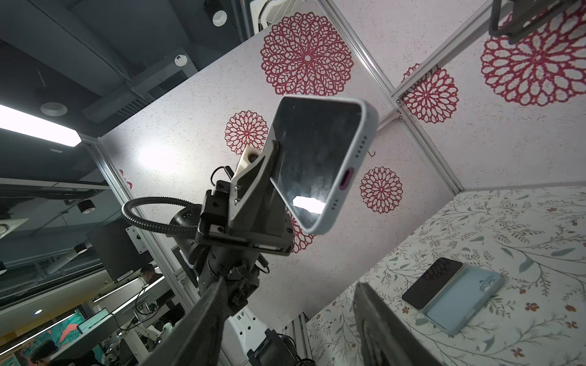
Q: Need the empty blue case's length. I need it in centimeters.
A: 15.1 cm
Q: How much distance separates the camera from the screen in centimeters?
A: 12.2 cm
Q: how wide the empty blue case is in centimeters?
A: 7.7 cm
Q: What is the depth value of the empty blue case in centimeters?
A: 40.3 cm
